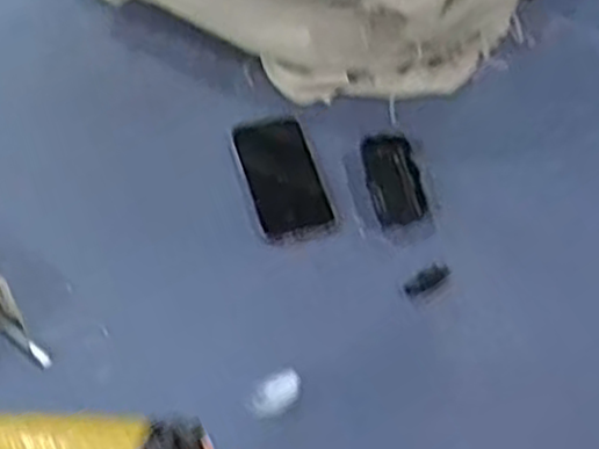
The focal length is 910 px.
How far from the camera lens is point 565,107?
44.38 inches

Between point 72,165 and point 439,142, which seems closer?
point 72,165

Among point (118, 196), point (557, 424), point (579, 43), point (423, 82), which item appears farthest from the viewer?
point (579, 43)

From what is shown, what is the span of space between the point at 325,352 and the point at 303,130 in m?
0.279

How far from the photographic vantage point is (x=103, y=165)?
0.948 m

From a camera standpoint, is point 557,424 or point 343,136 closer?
point 557,424

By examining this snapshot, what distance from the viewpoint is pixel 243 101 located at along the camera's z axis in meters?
1.039

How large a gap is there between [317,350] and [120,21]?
52.6 cm

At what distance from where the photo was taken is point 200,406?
0.816 meters

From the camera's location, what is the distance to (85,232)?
0.899 meters

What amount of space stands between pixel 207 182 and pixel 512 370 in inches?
14.13

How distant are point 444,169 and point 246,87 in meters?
0.258

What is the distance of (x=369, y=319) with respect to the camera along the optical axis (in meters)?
0.870

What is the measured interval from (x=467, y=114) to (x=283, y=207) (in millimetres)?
287

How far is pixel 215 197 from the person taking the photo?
3.112 ft

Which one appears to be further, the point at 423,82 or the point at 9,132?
the point at 423,82

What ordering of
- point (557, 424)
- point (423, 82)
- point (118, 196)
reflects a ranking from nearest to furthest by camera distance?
point (557, 424)
point (118, 196)
point (423, 82)

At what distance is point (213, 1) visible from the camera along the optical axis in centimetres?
108.1

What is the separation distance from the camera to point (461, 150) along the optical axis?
1.138m

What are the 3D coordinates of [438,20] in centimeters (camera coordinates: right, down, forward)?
(14.8, -21.9, 101.0)

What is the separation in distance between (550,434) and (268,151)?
412mm

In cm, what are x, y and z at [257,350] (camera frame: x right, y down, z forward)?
(-4.0, 12.0, 85.7)

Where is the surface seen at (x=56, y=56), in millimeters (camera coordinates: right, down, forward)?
(-281, -195, 1045)
